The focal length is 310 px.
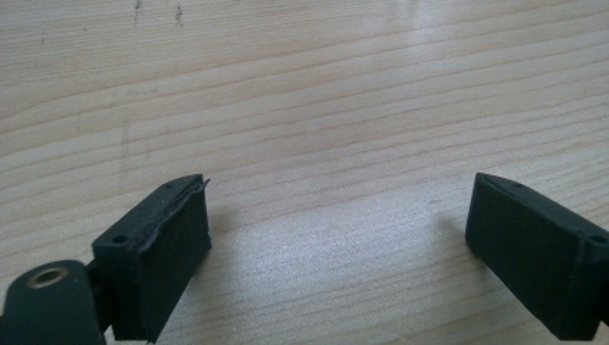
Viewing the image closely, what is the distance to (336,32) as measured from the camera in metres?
0.146

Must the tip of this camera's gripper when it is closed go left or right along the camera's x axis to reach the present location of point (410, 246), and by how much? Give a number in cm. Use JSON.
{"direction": "right", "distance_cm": 2.5}

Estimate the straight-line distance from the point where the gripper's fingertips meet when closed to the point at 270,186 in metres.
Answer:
0.022

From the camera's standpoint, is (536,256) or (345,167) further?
(345,167)

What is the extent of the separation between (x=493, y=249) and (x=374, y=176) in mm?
45

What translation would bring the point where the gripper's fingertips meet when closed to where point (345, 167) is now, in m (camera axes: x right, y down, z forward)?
(0.005, -0.008, 0.003)

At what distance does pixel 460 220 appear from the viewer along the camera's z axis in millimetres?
108

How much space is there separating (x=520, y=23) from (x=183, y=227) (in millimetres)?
174

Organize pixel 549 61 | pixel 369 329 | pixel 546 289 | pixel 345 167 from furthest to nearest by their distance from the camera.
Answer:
pixel 549 61
pixel 345 167
pixel 369 329
pixel 546 289

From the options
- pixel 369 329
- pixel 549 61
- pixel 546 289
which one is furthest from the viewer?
pixel 549 61

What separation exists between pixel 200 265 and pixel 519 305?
0.102 m

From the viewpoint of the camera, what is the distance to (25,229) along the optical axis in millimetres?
107

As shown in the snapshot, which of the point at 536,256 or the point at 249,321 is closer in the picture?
the point at 536,256

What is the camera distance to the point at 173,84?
0.436 feet

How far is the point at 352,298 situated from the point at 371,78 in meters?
0.089

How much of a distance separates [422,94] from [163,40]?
120 mm

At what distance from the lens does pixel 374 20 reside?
14.9 centimetres

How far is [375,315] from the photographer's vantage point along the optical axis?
95 millimetres

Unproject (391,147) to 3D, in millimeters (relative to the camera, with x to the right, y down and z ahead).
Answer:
(34, -9, 120)

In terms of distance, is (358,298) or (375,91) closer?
(358,298)

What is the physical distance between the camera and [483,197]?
8.4 centimetres

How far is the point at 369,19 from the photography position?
0.150m

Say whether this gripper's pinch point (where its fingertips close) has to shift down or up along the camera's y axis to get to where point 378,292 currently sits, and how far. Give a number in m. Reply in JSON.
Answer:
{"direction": "down", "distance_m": 0.031}

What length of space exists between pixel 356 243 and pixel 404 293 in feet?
0.069

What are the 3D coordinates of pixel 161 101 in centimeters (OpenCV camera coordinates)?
(-5.9, -2.9, 12.9)

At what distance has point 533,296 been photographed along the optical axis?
70 millimetres

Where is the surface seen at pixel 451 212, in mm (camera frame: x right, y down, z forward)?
(52, 14, 109)
